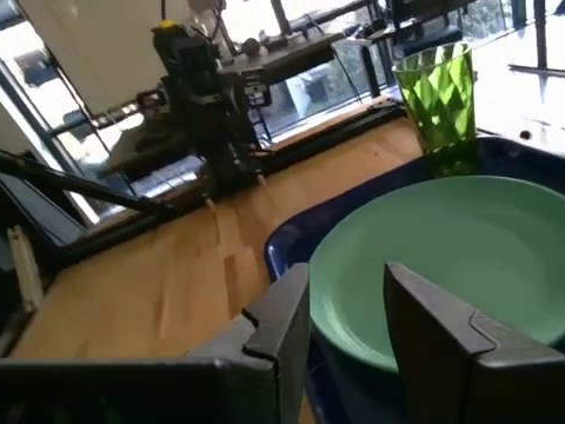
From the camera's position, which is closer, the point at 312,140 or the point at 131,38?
the point at 312,140

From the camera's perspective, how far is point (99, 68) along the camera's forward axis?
2914mm

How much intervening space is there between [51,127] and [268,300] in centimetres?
398.8

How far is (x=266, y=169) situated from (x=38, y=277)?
1.466 feet

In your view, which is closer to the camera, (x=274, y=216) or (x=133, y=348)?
(x=133, y=348)

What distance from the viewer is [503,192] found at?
375 mm

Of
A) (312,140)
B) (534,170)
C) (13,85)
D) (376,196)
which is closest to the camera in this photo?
(534,170)

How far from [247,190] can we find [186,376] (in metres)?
0.711

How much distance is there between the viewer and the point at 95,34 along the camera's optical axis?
110.85 inches

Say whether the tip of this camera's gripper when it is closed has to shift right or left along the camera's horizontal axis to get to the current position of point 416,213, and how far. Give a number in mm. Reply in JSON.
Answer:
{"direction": "right", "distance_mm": 136}

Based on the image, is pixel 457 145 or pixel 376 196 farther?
pixel 376 196

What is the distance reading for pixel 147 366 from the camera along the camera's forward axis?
0.036 meters

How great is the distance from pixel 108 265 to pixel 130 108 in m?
2.606

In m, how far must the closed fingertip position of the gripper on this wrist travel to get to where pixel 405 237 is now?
0.331

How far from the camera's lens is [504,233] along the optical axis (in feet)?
1.182

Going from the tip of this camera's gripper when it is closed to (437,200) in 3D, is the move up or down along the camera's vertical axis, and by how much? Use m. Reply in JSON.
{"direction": "up", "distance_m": 0.032}

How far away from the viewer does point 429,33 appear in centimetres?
324.3

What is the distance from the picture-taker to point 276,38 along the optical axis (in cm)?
138.7

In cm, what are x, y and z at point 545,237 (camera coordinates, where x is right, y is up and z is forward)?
(23.7, -2.3, 32.3)

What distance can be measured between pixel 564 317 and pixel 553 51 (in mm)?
3836

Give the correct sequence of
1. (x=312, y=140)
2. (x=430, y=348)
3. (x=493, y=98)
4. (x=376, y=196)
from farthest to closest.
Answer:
(x=493, y=98) > (x=312, y=140) > (x=376, y=196) > (x=430, y=348)

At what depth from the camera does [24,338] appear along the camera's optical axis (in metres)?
0.585

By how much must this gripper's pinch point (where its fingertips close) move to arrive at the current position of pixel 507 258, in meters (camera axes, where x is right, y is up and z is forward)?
(0.189, -0.024, 0.228)

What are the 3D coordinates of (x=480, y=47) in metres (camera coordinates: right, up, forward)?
(1.976, 1.638, 3.629)

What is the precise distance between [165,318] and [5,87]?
360.5cm

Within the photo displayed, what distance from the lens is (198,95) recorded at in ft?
1.800

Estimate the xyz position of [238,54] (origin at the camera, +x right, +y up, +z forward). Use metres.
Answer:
(-0.164, 0.595, 1.461)
